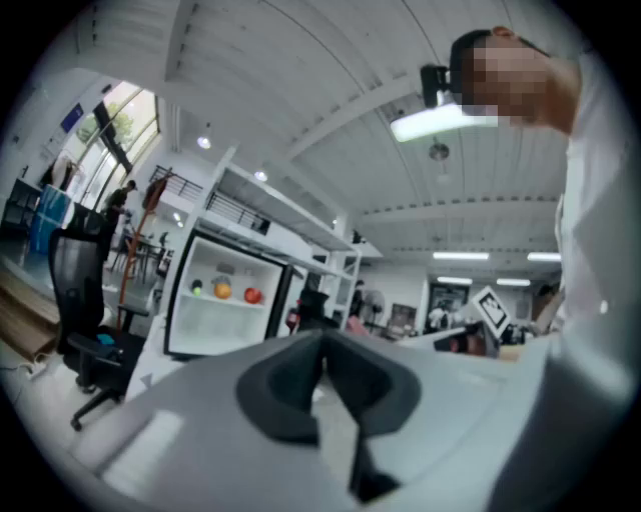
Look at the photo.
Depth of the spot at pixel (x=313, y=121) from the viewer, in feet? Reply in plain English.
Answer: The camera is separated from the spot at pixel (x=313, y=121) by 4.5 feet.
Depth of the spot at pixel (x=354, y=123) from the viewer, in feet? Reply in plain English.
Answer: The camera is separated from the spot at pixel (x=354, y=123) by 4.3 feet.
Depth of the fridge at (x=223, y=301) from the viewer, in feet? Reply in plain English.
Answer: The camera is separated from the fridge at (x=223, y=301) by 1.7 feet.
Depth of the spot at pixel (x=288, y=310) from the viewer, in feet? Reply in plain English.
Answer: The camera is separated from the spot at pixel (x=288, y=310) by 2.7 feet.
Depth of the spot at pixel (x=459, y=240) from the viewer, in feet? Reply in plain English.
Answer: The camera is separated from the spot at pixel (x=459, y=240) by 8.9 feet.
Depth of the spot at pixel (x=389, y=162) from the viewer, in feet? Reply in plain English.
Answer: The camera is separated from the spot at pixel (x=389, y=162) by 5.5 feet.
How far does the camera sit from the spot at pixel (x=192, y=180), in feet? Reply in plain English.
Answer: The spot at pixel (x=192, y=180) lies at roughly 12.4 feet from the camera.
